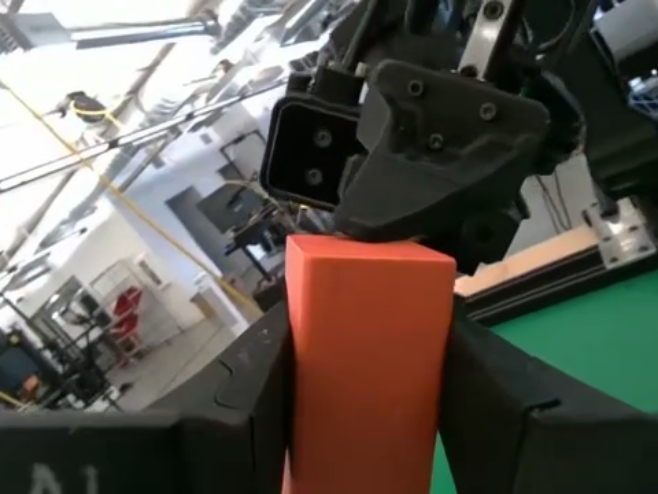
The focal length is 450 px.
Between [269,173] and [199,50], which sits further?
[199,50]

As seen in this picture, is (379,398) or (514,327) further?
(514,327)

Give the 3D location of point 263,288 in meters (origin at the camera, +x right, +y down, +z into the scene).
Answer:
(-0.647, 0.414, 4.386)

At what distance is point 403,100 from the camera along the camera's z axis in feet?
0.488

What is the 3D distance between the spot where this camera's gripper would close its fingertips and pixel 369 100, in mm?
86

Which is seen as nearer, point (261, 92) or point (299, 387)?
point (299, 387)

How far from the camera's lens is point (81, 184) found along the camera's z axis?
475.4 centimetres

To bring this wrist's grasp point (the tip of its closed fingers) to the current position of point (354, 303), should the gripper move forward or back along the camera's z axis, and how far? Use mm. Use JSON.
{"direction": "back", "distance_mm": 24}

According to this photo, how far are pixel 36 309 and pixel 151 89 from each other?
2571 millimetres

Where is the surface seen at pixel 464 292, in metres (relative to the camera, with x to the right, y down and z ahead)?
(0.203, 0.069, 0.675)

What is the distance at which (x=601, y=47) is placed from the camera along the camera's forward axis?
0.423m

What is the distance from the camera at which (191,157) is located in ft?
16.308

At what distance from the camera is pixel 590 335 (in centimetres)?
45.6

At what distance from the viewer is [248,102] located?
5065 mm

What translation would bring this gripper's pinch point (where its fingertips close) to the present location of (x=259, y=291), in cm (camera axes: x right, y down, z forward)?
(-70.1, 42.5, 431.4)

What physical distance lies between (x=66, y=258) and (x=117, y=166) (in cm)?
115.7

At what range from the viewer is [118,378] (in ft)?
17.294

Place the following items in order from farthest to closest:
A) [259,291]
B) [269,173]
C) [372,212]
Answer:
[259,291] → [269,173] → [372,212]

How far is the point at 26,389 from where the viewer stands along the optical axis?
2.280 metres

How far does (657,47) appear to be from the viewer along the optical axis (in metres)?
0.692

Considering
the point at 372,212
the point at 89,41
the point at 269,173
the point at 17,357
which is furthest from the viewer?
the point at 89,41

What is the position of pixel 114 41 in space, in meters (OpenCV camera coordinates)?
(-1.578, -1.507, 3.207)

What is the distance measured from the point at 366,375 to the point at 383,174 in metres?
0.059

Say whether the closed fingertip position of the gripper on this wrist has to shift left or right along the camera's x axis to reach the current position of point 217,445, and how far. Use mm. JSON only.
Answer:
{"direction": "left", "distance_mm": 19}

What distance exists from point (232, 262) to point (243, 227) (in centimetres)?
58.6

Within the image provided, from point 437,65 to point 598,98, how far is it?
1.167 feet

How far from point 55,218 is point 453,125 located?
17.719 feet
